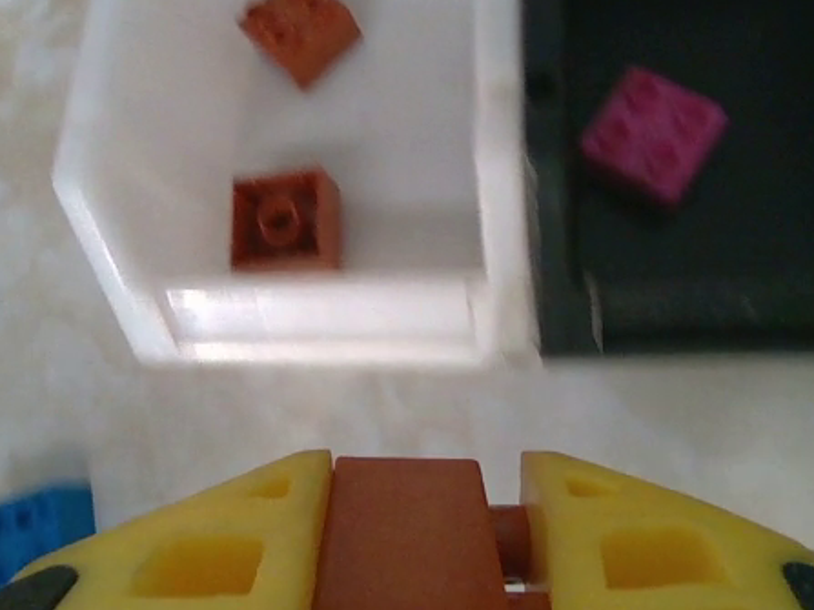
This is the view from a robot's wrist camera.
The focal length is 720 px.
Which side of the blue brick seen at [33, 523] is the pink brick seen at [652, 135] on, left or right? Right
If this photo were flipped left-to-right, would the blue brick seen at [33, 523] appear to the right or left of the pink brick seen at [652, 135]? Right
